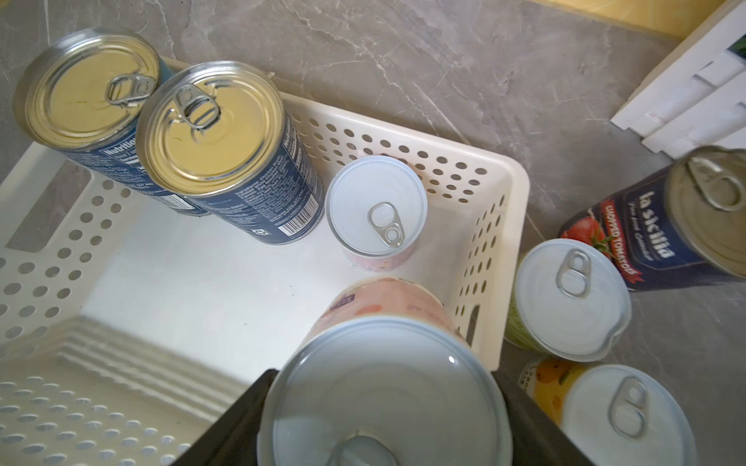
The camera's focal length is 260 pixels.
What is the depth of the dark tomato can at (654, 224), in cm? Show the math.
True size ≈ 6.9 cm
Edges: (651, 174), (658, 289)
Size in pixels = √((658 - 651)² + (289 - 174)²) = 115 px
Distance = focal length · true size / size in pixels = 260 · 6.9 / 115 = 15.6 cm
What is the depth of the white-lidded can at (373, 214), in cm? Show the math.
True size ≈ 7.4 cm
Edges: (337, 239), (421, 183)
Size in pixels = √((421 - 337)² + (239 - 183)²) = 101 px
Distance = focal length · true size / size in pixels = 260 · 7.4 / 101 = 19.0 cm
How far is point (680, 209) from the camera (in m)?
0.14
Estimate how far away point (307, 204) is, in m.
0.22
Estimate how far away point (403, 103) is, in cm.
29.3
